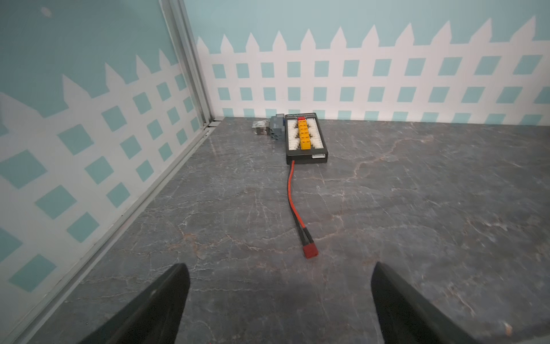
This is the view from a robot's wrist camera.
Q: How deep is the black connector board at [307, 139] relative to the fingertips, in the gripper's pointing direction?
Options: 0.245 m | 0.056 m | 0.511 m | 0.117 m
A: 0.245 m
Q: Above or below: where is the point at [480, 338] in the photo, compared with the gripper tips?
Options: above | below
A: below
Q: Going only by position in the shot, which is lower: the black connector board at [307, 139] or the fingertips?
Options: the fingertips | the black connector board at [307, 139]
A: the fingertips
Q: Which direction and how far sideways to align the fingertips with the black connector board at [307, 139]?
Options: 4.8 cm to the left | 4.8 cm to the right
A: 4.8 cm to the right
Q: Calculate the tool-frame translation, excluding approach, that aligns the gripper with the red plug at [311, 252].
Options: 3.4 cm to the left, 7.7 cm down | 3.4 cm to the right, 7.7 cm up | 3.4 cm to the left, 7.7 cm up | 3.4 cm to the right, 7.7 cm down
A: 3.4 cm to the right, 7.7 cm down
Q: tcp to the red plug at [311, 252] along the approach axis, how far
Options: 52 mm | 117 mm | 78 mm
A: 78 mm
